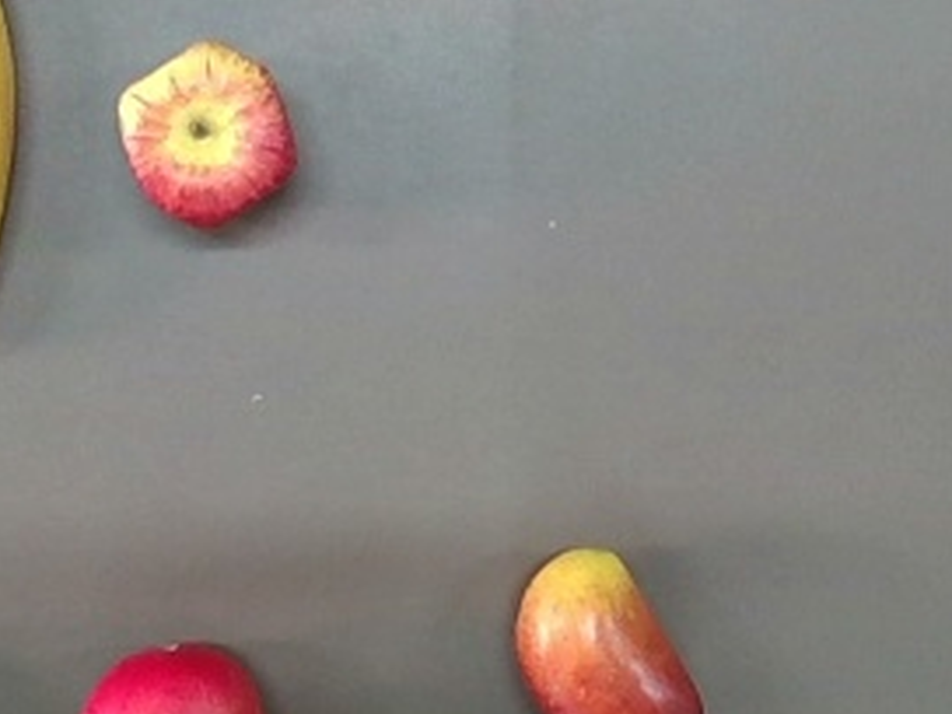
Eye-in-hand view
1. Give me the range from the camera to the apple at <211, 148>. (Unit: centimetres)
Roughly 51.5 centimetres
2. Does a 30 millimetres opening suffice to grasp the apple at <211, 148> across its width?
Nope
